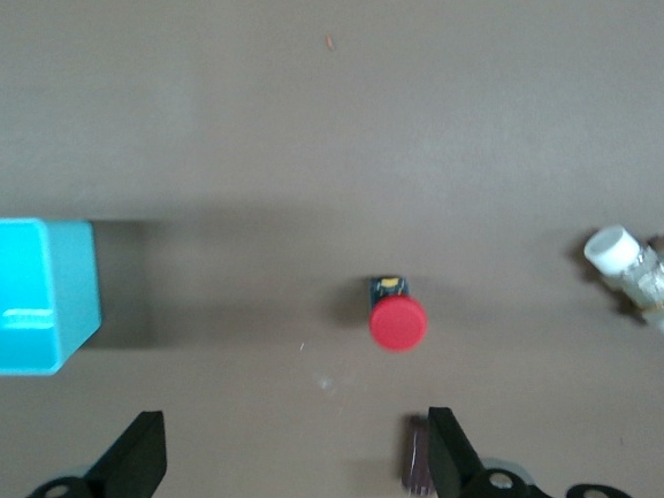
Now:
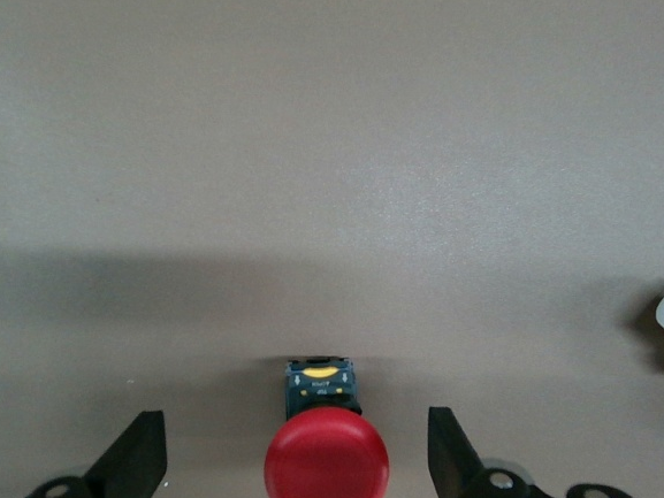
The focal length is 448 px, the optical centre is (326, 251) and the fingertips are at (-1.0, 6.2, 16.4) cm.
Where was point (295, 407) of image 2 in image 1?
[377, 299]
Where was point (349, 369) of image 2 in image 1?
[405, 281]
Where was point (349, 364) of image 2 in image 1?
[405, 278]
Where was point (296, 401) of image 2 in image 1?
[378, 297]
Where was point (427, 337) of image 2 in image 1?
[448, 264]
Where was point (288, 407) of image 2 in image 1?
[373, 301]
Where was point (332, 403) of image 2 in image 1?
[398, 295]
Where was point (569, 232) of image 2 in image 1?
[532, 194]
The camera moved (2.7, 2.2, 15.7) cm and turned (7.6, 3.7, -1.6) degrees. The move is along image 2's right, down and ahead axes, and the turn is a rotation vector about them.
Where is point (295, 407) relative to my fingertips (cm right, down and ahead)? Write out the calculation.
Match in image 1: (377, 299)
Lens distortion: small
With the camera's turn undone = (377, 299) rotated by (-7.6, -3.7, 1.6) degrees = (346, 361)
Parallax in x = 346 - 295 = 51 px
Pixels from centre = 346 - 326 = 20 px
Depth = (focal length · move right - pixels from centre · move ahead) / parallax = (448 · 2.7 - 20 · 15.7) / 51 = (1209.6 - 314) / 51 = 895.6 / 51 = 17.6 cm
Right of the camera = (x - centre x) · depth / focal length = (295 - 326) · 17.6 / 448 = -1.2 cm
Down from the camera = (y - centre y) · depth / focal length = (407 - 251) · 17.6 / 448 = 6.1 cm
From the fingertips = (right, down, depth) - fingertips = (-1.2, 6.1, 17.6) - (-1.0, 6.2, 16.4) = (-0.2, -0.1, 1.2) cm
If I closed now, would that point be between the fingertips? maybe
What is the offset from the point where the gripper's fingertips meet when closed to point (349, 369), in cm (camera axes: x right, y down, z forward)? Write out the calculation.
Match in image 1: (405, 281)
Lens distortion: small
With the camera's turn undone = (405, 281) rotated by (-7.6, -3.7, 1.6) degrees = (375, 343)
Parallax in x = 375 - 349 = 26 px
Pixels from centre = 375 - 326 = 49 px
Depth = (focal length · move right - pixels from centre · move ahead) / parallax = (448 · 2.7 - 49 · 15.7) / 26 = (1209.6 - 769.3) / 26 = 440.3 / 26 = 16.9 cm
Right of the camera = (x - centre x) · depth / focal length = (349 - 326) · 16.9 / 448 = 0.9 cm
Down from the camera = (y - centre y) · depth / focal length = (369 - 251) · 16.9 / 448 = 4.5 cm
From the fingertips = (right, down, depth) - fingertips = (0.9, 4.5, 16.9) - (-1.0, 6.2, 16.4) = (1.9, -1.7, 0.5) cm
If I closed now, would that point be between the fingertips? maybe
